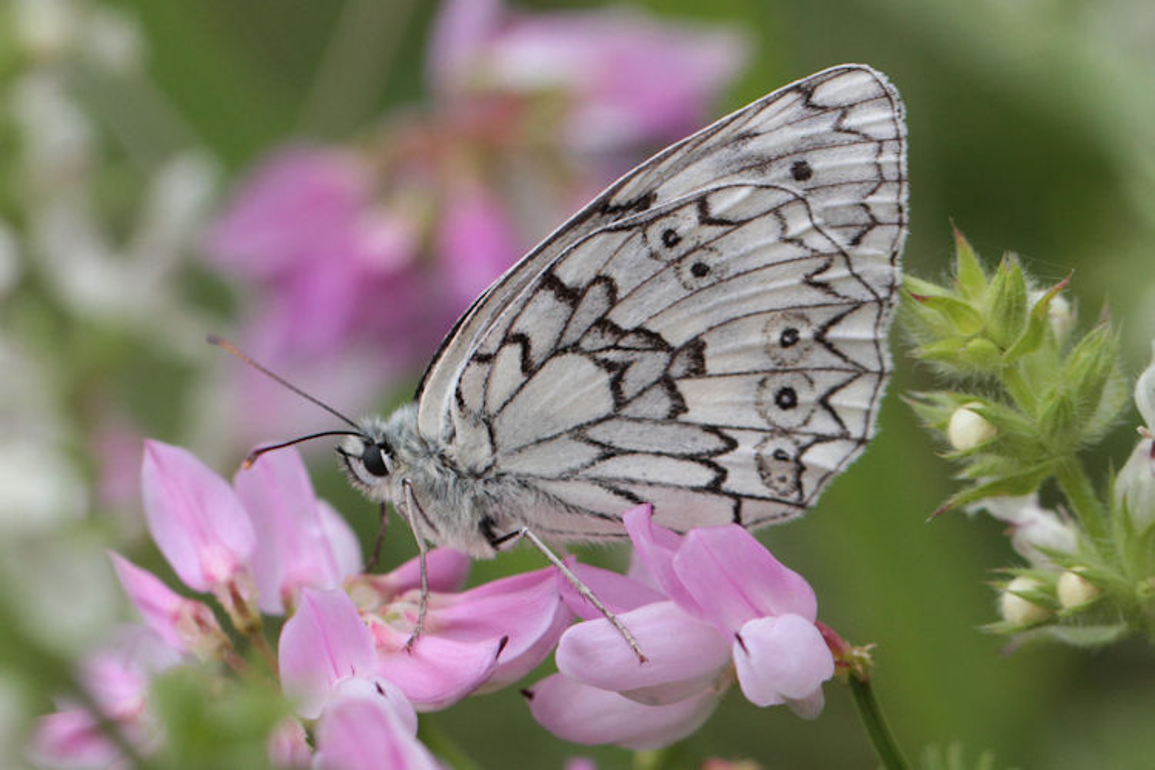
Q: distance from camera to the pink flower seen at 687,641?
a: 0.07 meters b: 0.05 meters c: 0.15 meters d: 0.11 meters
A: d
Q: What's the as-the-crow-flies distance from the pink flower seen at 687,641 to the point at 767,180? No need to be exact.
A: 0.03 meters.
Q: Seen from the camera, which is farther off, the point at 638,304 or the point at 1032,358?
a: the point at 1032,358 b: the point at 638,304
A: b
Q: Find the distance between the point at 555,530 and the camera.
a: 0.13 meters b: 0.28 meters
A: a
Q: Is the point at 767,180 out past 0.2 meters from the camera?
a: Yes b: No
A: b
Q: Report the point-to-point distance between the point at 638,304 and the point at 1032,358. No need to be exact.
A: 0.03 meters.
